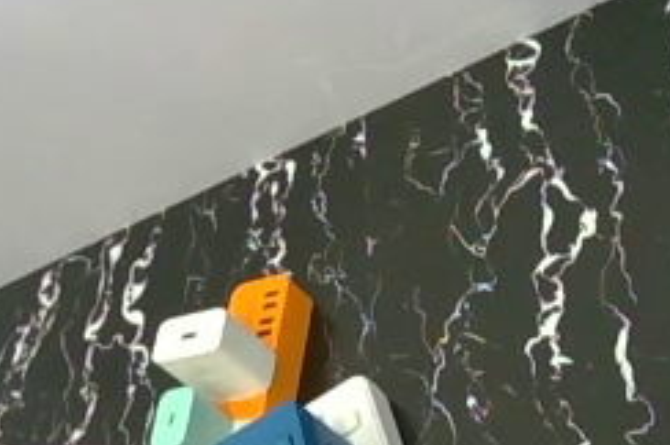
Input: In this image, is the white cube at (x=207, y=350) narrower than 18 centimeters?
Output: Yes.
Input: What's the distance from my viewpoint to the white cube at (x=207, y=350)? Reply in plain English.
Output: Around 65.1 centimeters.
